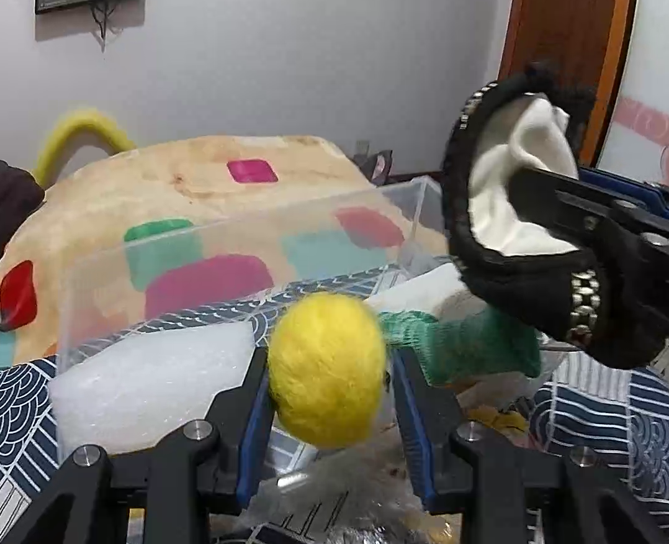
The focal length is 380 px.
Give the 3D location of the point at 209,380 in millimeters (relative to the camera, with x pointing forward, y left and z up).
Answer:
(123, 43, -38)

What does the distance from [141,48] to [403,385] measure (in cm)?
144.6

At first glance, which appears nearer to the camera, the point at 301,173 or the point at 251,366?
the point at 251,366

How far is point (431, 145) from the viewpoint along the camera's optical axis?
2.072 metres

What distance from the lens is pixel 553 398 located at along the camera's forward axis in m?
0.219

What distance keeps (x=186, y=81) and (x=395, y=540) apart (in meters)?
1.491

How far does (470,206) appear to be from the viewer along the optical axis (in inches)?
5.03

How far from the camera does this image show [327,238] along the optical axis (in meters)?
0.266

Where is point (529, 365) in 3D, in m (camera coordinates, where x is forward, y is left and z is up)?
(0.135, -0.077, -0.038)

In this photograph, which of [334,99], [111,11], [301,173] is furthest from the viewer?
[334,99]

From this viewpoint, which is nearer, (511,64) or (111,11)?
(111,11)

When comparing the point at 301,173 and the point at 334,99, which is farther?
the point at 334,99

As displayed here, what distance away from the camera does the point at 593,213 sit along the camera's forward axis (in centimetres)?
9.8

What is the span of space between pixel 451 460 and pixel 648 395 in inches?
10.88

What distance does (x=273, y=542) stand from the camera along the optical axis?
152mm

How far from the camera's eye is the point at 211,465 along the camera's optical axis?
0.225 ft

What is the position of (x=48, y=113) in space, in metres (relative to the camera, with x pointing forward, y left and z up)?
(0.992, 1.025, 0.558)

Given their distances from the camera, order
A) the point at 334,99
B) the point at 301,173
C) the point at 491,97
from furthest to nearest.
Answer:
the point at 334,99 → the point at 301,173 → the point at 491,97

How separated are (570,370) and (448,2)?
6.520ft

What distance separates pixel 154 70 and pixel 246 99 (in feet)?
1.318

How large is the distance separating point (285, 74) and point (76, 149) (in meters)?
0.887

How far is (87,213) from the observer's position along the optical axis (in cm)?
45.9

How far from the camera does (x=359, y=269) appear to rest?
299 mm
